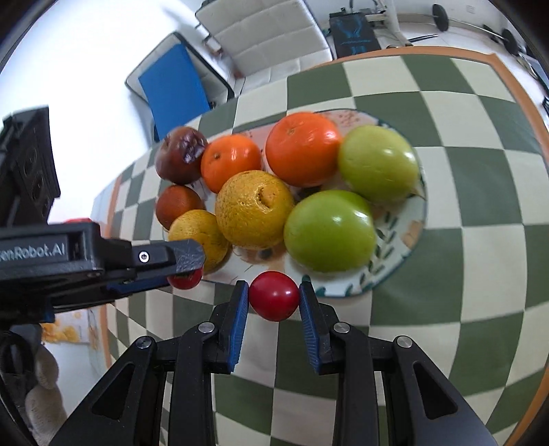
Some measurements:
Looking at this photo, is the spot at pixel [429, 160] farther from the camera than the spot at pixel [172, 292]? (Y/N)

N

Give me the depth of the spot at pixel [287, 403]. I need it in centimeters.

15.8 cm

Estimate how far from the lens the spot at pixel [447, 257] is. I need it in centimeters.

12.4 cm

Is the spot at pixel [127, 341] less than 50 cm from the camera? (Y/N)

Y

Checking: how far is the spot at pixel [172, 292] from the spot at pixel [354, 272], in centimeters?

23.6 cm

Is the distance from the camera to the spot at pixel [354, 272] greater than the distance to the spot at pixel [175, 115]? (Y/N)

N

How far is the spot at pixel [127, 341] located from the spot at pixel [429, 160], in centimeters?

55.0 cm

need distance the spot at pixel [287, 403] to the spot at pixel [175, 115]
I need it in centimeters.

99.7 cm

